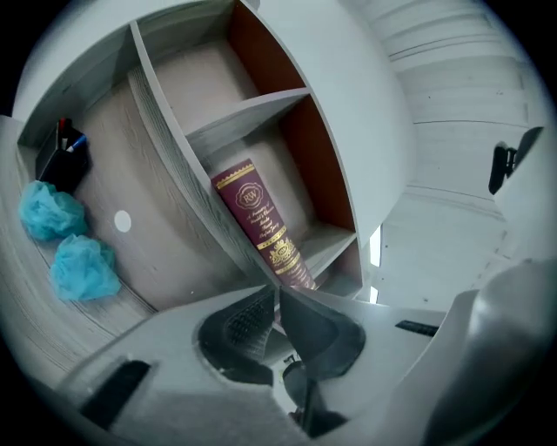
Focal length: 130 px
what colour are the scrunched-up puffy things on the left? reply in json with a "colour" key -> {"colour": "light blue"}
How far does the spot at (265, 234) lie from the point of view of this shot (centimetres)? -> 14.0
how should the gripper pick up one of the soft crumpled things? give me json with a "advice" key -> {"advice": "pinch it gently near the middle and lift slowly, since it's soft and will squash or snag easily"}
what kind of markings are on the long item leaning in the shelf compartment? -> it has gold lettering, decorative bands and a crest-like emblem printed on it.
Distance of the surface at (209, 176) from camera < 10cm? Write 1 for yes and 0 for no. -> 0
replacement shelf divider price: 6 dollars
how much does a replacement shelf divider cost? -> a replacement shelf divider costs 6 dollars.
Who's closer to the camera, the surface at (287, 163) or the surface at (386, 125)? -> surface at (287, 163)
